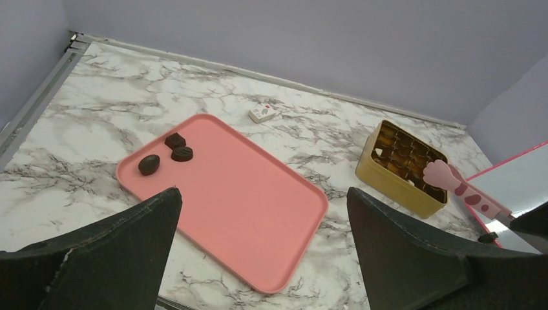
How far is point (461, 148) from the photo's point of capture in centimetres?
84.0

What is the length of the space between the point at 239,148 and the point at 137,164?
17.7cm

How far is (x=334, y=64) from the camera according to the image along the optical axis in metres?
0.743

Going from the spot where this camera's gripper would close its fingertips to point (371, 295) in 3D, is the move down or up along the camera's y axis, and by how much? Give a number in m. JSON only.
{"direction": "down", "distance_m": 0.037}

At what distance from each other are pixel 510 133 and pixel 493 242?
446mm

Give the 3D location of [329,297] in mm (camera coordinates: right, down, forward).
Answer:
(78, 203, 407)

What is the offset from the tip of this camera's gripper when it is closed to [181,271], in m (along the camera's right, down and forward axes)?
(-0.116, 0.129, 0.214)

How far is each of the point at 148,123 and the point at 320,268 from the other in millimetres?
386

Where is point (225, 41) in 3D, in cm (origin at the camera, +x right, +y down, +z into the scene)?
(-12.4, -28.0, 67.0)

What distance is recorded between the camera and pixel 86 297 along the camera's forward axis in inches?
2.92

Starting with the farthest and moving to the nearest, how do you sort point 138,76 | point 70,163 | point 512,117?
point 512,117 > point 138,76 > point 70,163

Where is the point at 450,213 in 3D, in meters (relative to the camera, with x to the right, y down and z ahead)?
(0.389, 0.124, 0.623)

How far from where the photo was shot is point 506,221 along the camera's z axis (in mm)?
395

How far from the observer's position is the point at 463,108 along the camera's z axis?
2.980 feet

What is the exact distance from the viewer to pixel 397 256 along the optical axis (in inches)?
3.52

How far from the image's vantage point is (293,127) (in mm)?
633

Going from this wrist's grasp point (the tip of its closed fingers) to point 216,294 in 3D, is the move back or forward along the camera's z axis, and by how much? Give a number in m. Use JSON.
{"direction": "forward", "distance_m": 0.210}

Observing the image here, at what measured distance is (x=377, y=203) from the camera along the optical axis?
4.58 inches

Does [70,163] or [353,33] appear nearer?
[70,163]

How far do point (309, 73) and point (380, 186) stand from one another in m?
0.361

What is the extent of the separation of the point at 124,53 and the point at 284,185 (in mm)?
457

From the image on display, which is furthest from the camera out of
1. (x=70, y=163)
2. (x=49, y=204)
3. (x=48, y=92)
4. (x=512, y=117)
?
(x=512, y=117)

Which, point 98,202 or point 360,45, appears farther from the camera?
point 360,45

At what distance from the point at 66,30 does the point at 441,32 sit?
0.880 m

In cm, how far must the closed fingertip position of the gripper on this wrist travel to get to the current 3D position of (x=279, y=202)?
34.0

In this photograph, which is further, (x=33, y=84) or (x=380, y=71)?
(x=380, y=71)

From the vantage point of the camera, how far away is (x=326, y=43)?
0.697 m
